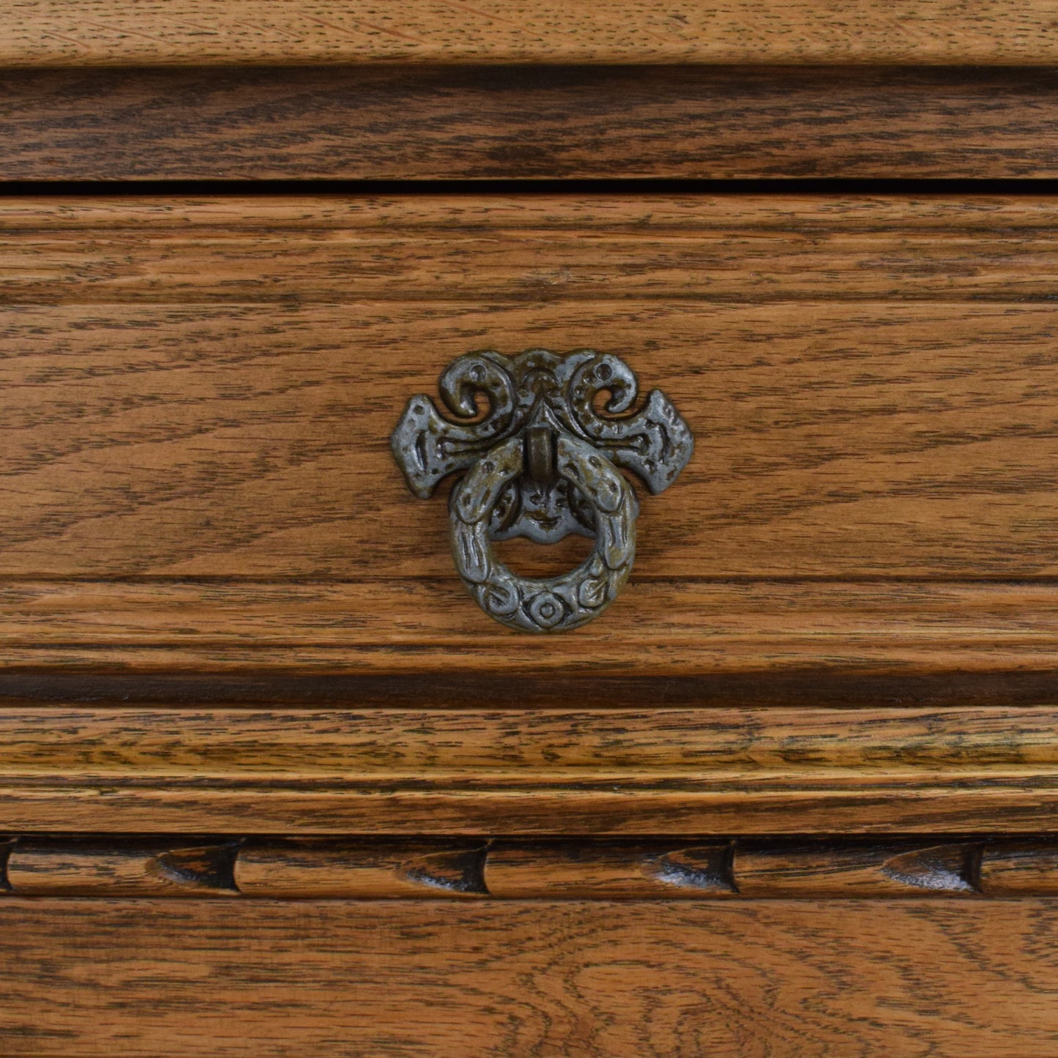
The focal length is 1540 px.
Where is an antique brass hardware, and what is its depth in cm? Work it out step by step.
Pixel: (542, 472)
Endpoints: (520, 354), (570, 627)
Span in the image = √((570 − 520)² + (627 − 354)²) = 278 px
True span ≈ 6.4 cm
Distance = focal length × true span / span in the image = 1540 × 6.4 / 278 = 35.5 cm
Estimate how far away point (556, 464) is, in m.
0.352
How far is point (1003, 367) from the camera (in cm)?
35.5
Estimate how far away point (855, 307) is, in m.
0.353
